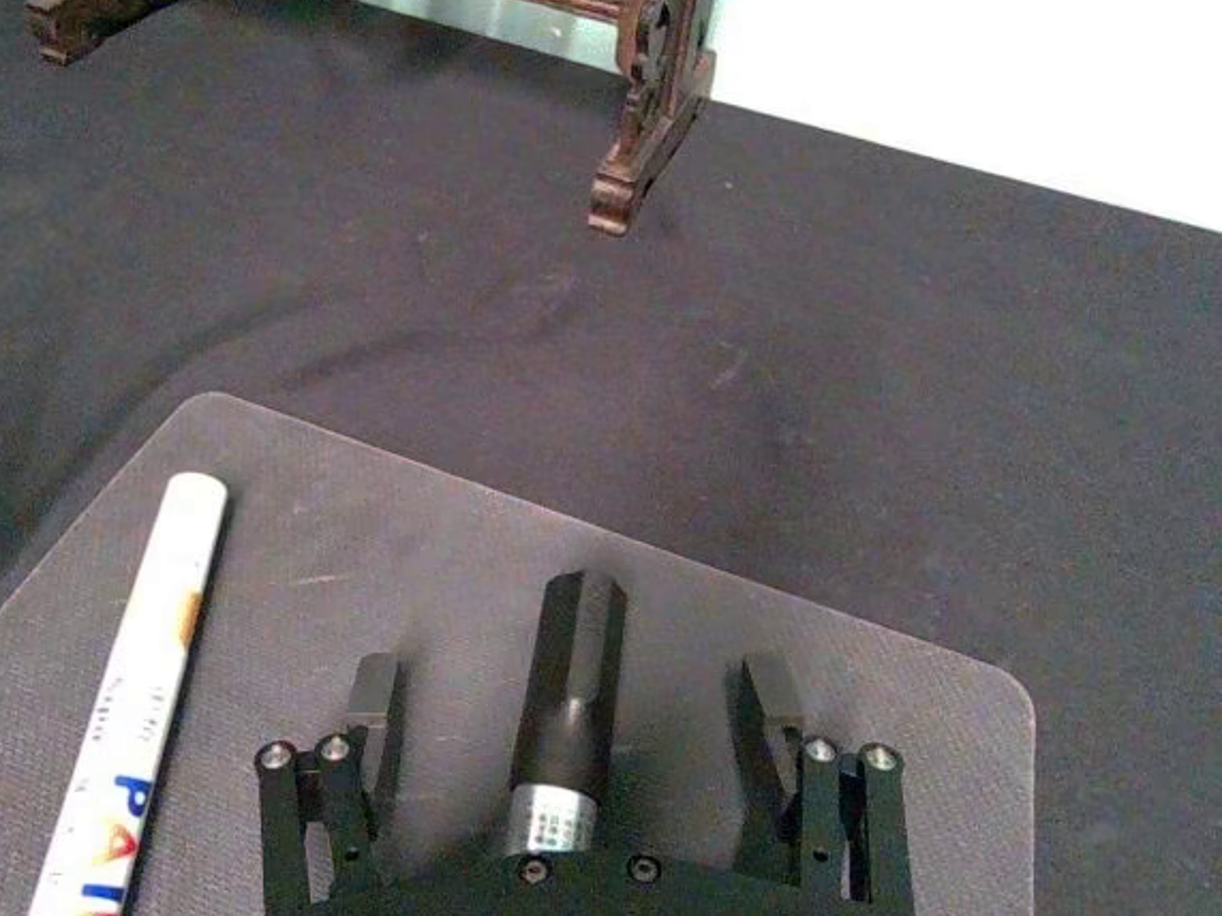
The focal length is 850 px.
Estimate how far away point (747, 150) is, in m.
0.32
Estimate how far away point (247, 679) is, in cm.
18.7
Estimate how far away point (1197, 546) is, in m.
0.21
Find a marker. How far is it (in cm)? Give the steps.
Position in the image: (129, 737)
Edge pixels: (96, 694), (172, 717)
Size in pixels = sqrt((172 - 96)^2 + (717 - 694)^2) = 79 px
True size ≈ 1.6 cm
Depth = focal length * true size / size in pixels = 850 * 1.6 / 79 = 17.2 cm
